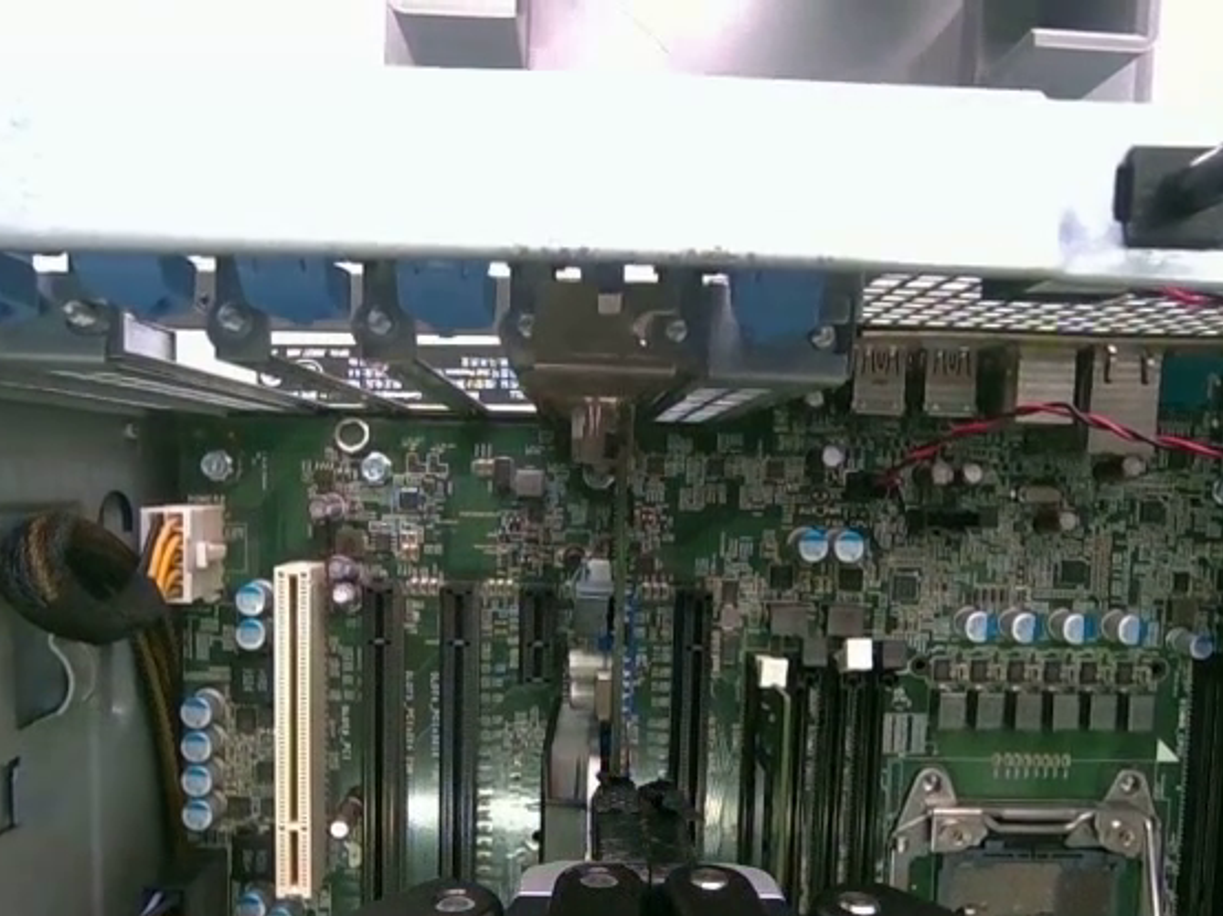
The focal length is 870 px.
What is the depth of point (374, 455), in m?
0.227
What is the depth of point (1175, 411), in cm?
23.0
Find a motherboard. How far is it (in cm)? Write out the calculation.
Location: (910, 678)
Edges: (186, 647), (1192, 688)
Size in pixels = sqrt((1192 - 186)^2 + (688 - 647)^2) = 1007 px
Physical size: about 27.4 cm
Distance from the camera = focal length * physical size / size in pixels = 870 * 27.4 / 1007 = 23.7 cm
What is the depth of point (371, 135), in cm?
7.7
